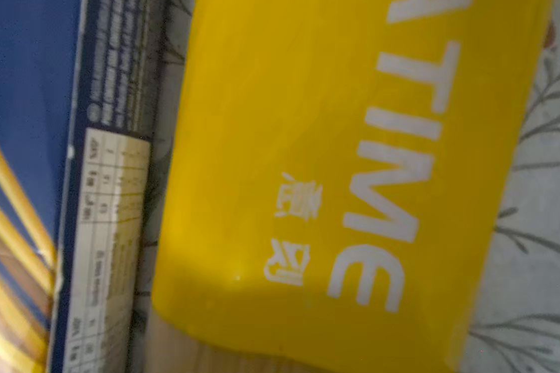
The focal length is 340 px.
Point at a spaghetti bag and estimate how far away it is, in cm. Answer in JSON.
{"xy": [364, 49], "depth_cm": 6.8}
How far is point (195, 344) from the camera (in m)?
0.08
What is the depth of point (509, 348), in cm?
9.4
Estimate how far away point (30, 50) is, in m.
0.07
